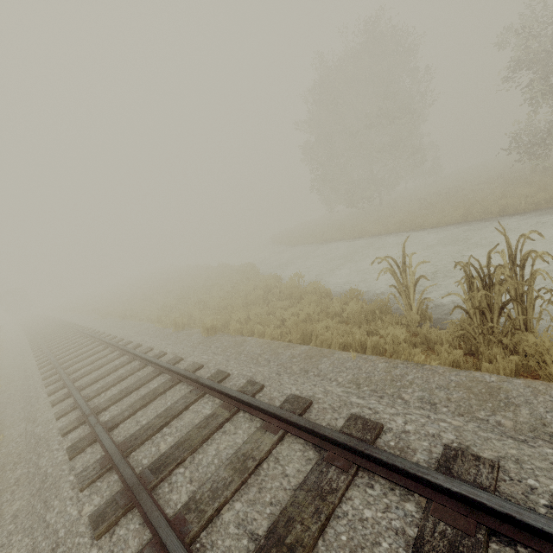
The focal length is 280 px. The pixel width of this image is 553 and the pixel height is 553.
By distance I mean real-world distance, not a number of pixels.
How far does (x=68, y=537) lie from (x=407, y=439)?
377 cm

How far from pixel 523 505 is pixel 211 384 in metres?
3.87

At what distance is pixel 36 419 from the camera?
6184 mm

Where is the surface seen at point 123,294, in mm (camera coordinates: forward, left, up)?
(28594, 15861, -1832)

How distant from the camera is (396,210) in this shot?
2316 cm

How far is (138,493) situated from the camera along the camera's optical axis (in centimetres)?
293

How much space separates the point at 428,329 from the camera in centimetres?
530

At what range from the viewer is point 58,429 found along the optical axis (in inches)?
210

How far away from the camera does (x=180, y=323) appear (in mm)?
9570

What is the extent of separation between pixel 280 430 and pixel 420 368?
2.17 m

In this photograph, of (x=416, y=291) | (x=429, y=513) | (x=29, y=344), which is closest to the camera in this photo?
(x=429, y=513)

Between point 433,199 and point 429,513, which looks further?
point 433,199

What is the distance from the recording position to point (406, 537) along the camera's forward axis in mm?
2051

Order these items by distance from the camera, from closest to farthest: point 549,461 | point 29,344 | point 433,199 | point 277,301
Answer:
point 549,461 < point 277,301 < point 29,344 < point 433,199

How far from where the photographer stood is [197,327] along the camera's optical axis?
10.1 meters

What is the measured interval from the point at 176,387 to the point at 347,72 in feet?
87.1

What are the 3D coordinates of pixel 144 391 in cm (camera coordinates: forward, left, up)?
(568, 271, -237)

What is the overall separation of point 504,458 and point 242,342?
5.33 metres

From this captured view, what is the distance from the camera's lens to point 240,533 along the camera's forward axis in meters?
2.46

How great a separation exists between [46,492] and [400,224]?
17577 millimetres

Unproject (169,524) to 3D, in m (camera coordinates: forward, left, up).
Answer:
(2.50, 0.96, -2.24)

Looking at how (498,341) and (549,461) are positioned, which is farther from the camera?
(498,341)

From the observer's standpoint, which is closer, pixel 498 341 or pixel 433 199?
pixel 498 341
